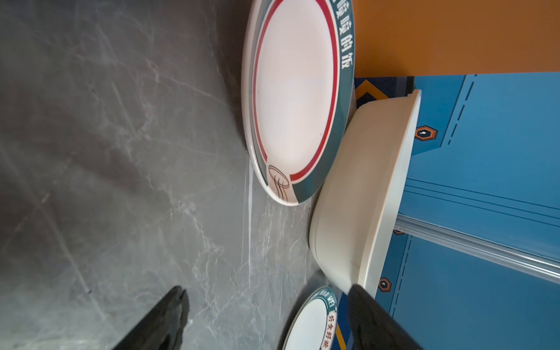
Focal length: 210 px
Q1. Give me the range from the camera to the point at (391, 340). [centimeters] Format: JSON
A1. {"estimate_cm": 7.1}

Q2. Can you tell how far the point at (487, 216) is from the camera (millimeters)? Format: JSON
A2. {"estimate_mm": 592}

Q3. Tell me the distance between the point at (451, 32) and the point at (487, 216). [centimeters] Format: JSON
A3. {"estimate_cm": 51.4}

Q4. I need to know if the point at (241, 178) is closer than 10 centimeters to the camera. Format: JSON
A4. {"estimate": false}

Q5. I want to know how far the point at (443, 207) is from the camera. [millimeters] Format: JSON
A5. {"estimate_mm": 649}

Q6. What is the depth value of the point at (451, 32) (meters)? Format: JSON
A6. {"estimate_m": 0.297}

